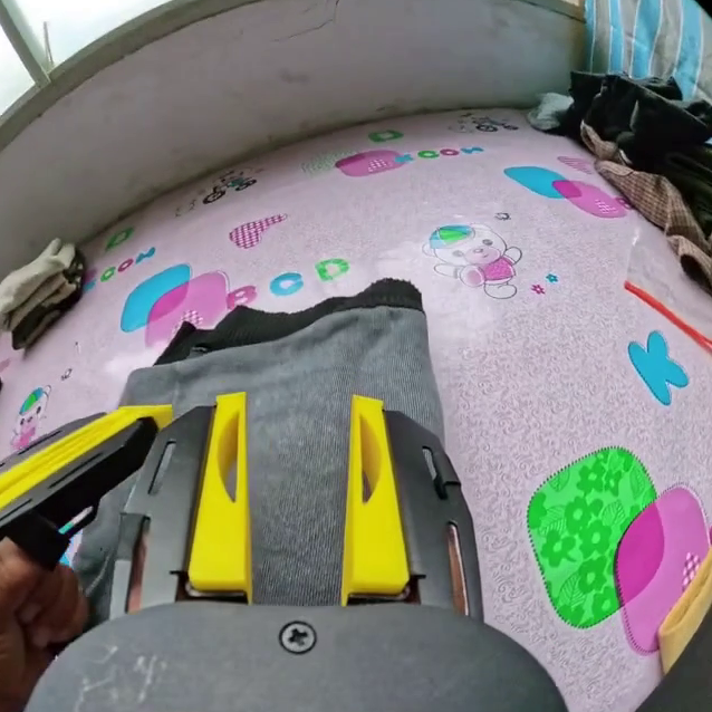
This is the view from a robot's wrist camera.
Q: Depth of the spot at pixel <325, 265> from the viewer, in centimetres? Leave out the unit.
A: 41.1
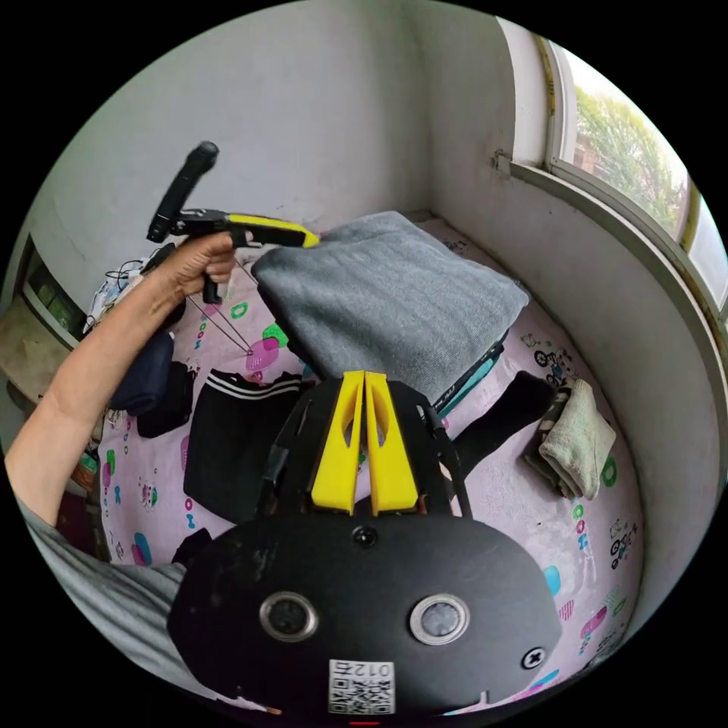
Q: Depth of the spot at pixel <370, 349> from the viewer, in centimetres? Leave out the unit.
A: 30.5
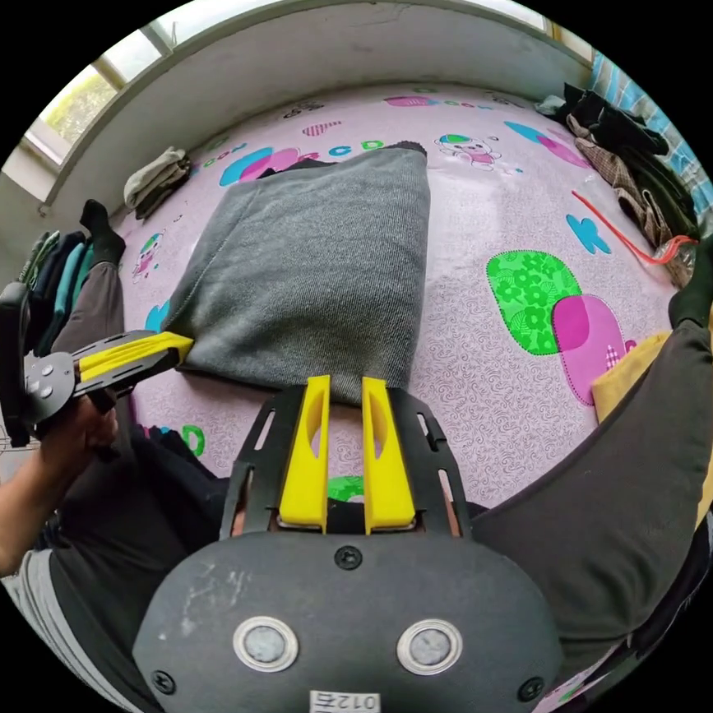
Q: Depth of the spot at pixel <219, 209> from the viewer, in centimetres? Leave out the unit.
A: 26.2
